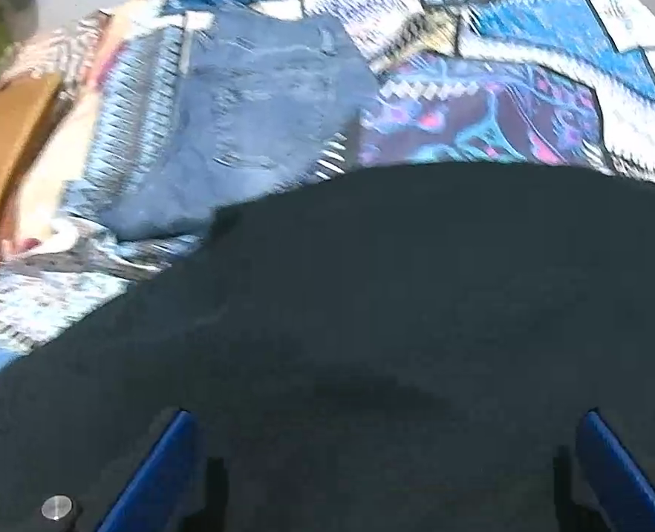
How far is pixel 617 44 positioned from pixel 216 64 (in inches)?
18.67

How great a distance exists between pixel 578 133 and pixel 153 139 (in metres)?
0.392

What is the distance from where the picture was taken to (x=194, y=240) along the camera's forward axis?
13.45 inches

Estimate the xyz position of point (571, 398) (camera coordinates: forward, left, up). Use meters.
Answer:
(0.128, -0.078, -0.043)

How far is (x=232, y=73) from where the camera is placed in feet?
1.472

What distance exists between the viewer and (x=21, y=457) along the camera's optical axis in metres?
0.184

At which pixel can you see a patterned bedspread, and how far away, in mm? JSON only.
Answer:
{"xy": [535, 50], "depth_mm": 336}

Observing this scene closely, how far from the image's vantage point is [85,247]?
0.307 m

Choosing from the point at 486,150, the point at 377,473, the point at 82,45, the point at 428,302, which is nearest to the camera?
the point at 377,473

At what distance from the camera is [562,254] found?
17.1 centimetres

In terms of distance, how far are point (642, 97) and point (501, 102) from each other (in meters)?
0.209

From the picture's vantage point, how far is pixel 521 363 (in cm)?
14.1

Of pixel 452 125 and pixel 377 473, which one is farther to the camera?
pixel 452 125

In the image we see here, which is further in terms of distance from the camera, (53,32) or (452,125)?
(53,32)

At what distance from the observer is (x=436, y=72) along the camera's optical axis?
312 millimetres

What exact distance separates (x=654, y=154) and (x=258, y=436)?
0.385m

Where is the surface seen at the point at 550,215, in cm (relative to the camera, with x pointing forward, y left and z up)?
(18.8, -10.0, 2.4)

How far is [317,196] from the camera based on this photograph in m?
0.227
